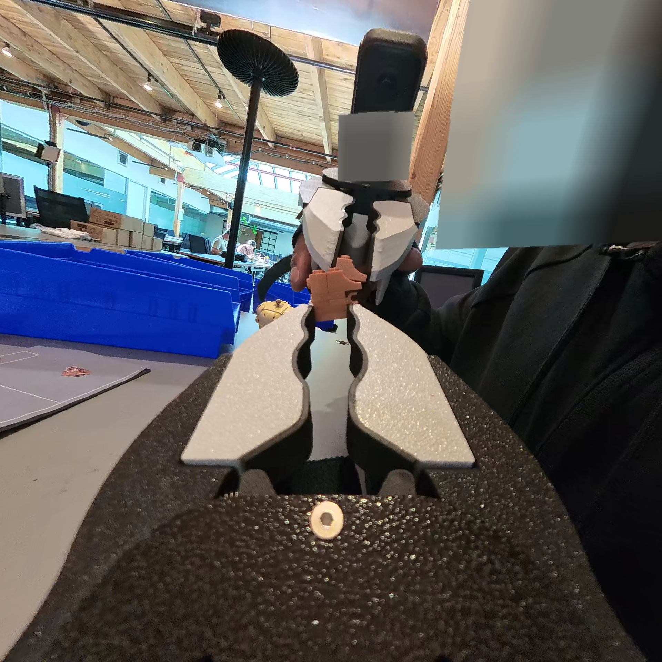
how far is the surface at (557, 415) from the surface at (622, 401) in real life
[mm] 41mm
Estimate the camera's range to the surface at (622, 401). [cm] 16.6cm
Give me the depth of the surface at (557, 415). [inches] 7.9in
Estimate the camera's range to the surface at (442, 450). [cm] 6.5cm
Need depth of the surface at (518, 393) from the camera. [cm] 23.8cm
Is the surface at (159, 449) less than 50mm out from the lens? No
